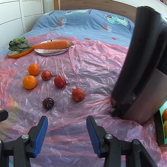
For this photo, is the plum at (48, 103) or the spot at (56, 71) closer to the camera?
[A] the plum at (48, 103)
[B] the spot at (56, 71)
A

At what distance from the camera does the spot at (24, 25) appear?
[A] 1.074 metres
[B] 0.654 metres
A

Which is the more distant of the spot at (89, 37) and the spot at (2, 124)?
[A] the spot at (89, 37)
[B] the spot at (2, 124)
A

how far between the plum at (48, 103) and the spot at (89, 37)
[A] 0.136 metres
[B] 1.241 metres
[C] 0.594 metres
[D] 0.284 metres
C

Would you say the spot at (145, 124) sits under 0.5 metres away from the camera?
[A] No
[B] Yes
B

